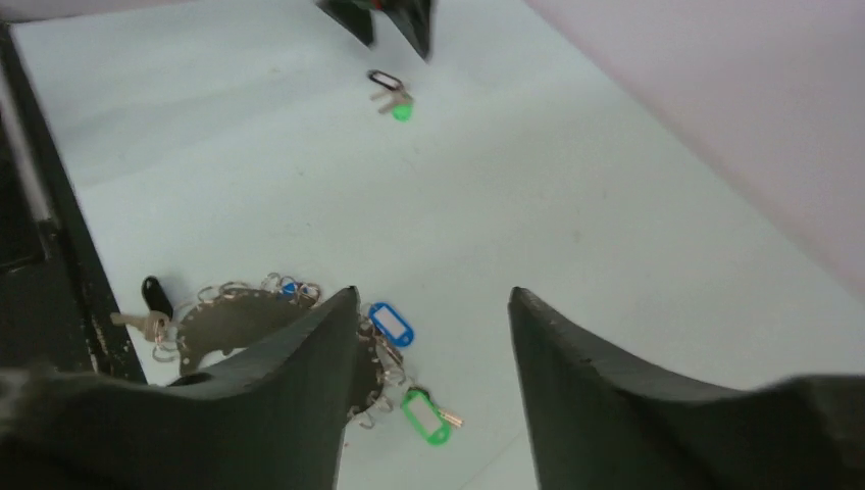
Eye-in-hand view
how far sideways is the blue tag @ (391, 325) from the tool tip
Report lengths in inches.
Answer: 1.6 in left.
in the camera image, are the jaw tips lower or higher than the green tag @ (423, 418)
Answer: Higher.
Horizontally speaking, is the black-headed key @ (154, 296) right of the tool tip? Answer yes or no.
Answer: No.
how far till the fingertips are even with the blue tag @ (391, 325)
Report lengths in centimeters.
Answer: 11.6 cm.
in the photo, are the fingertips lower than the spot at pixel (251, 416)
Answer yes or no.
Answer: No.
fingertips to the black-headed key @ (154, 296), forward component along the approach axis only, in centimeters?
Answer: 11.7 cm.
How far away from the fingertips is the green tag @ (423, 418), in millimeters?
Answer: 244 mm.
